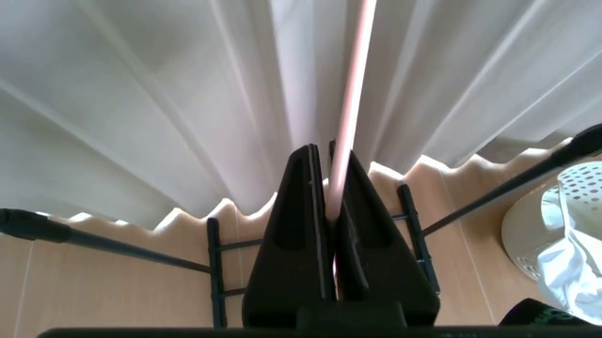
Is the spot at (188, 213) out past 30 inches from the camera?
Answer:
yes
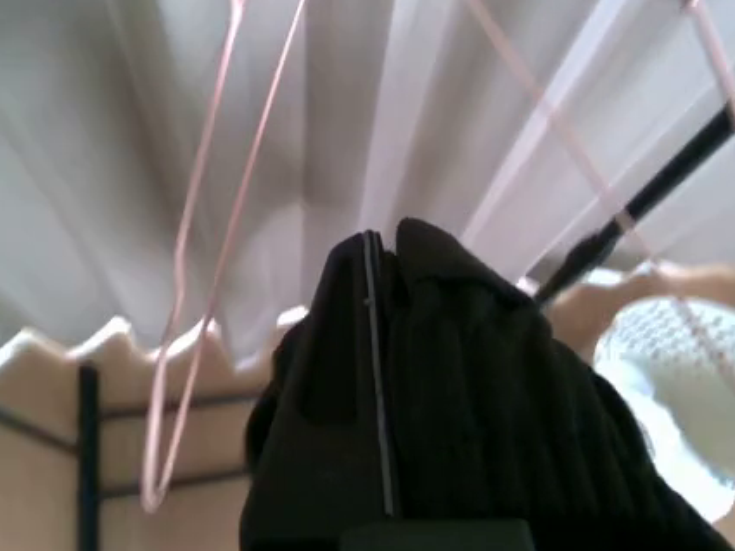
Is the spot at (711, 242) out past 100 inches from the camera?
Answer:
no
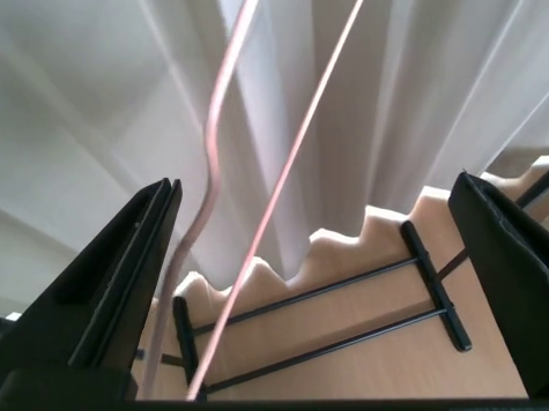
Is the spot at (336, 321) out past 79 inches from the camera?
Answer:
no
